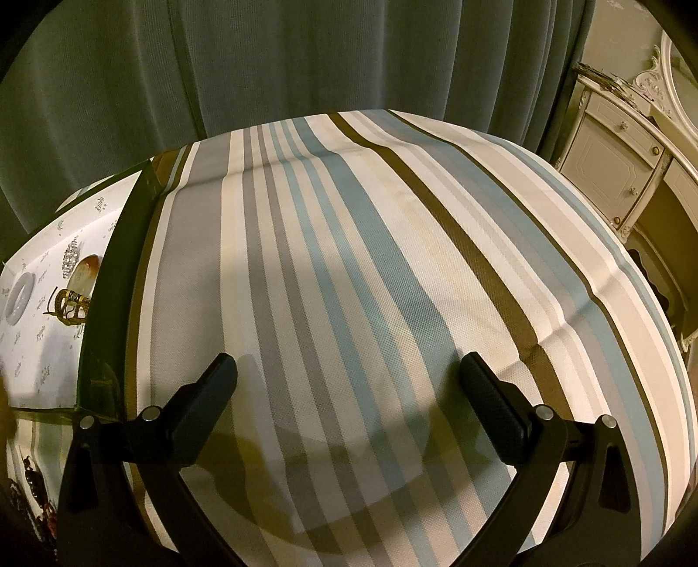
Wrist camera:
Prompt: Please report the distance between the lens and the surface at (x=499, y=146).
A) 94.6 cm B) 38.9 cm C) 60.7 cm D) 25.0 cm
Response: D)

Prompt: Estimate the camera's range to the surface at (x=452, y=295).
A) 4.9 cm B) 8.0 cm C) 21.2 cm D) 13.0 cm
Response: D)

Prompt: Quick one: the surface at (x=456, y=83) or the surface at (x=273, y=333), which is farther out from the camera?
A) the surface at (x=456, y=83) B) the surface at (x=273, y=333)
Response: A)

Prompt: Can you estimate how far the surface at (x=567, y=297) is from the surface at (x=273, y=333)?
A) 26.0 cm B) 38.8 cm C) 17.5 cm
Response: C)

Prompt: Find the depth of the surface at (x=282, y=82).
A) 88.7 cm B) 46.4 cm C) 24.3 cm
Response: B)

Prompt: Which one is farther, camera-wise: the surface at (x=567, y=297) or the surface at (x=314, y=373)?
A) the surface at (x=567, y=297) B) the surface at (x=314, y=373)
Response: A)

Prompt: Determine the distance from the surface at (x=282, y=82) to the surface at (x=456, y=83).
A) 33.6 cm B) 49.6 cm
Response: B)

